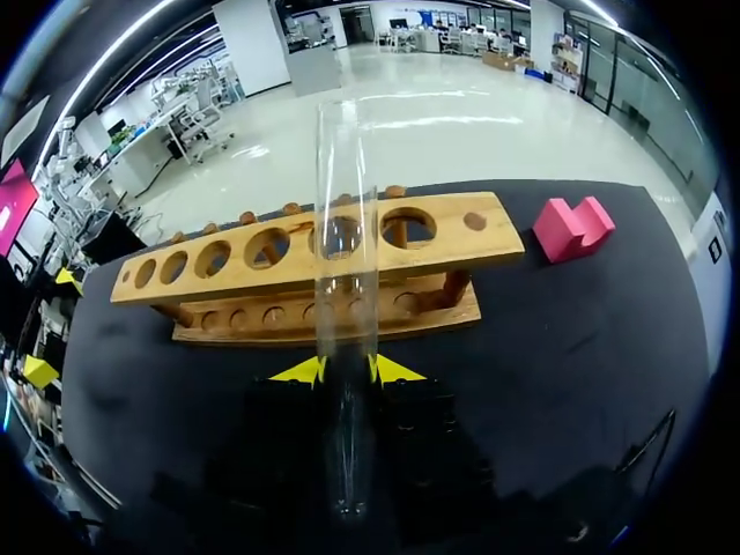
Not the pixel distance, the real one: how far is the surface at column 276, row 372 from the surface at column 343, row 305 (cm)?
9.9
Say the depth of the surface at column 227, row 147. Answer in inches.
89.8
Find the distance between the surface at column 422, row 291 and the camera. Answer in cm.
15.2
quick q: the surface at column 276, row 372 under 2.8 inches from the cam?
no
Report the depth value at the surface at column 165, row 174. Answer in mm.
2399
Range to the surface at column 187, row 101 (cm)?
211.8
